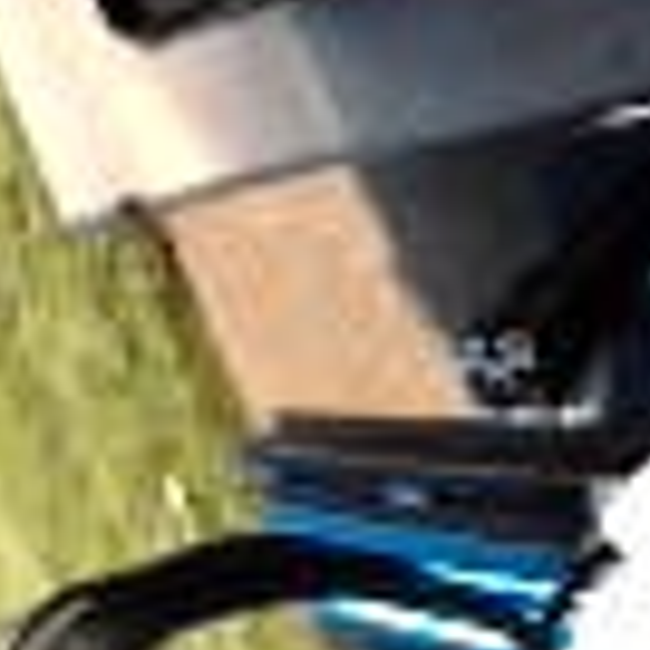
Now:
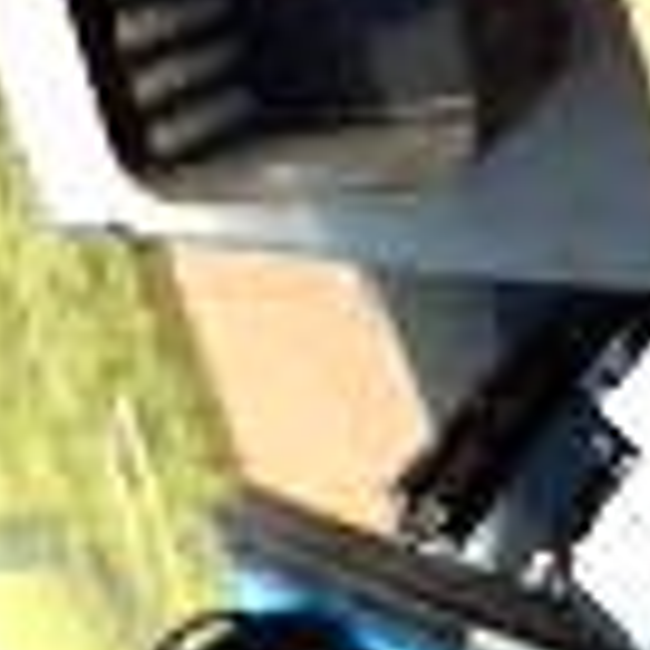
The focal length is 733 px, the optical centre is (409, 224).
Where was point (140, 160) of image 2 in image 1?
[132, 19]
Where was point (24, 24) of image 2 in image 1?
[20, 4]
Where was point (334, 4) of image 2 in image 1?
out of view
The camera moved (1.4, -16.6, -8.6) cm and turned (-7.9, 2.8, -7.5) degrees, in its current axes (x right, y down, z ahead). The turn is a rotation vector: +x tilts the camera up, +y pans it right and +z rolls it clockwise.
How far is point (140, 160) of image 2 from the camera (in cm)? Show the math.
Match in image 1: (132, 19)
Lens distortion: too large to triangulate
Depth ≈ 49.5 cm
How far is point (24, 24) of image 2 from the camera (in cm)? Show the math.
Match in image 1: (20, 4)
Lens distortion: too large to triangulate
Depth ≈ 74.1 cm
